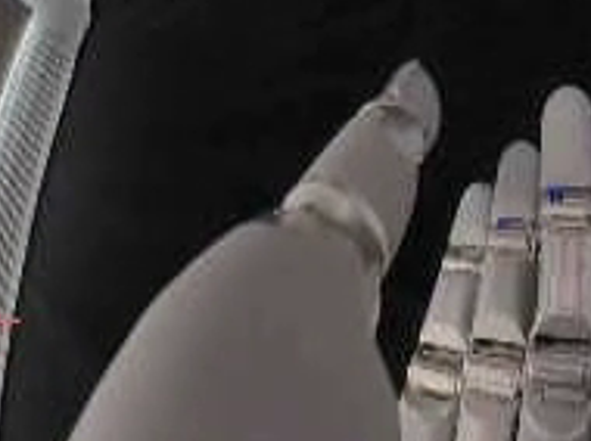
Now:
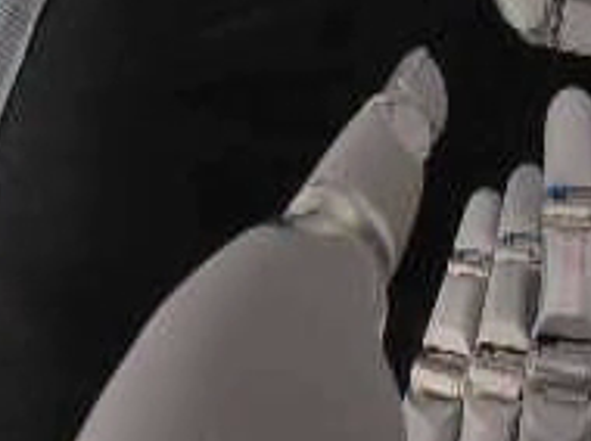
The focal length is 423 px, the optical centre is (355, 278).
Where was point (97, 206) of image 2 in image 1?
[154, 247]
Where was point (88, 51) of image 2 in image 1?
[130, 88]
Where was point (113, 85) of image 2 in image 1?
[159, 122]
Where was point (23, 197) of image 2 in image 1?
[74, 241]
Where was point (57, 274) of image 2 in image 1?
[116, 319]
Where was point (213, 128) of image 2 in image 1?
[270, 160]
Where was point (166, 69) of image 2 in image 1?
[214, 102]
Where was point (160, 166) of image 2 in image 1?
[217, 202]
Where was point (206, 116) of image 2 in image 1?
[262, 147]
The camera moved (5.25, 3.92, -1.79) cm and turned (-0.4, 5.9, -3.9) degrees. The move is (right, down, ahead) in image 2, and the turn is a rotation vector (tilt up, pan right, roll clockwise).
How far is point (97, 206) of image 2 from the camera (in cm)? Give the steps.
Same point in image 1: (154, 247)
Lens distortion: too large to triangulate
Depth by eye ≈ 89.0 cm
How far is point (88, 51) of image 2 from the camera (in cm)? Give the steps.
Same point in image 1: (130, 88)
Lens distortion: too large to triangulate
Depth by eye ≈ 108.7 cm
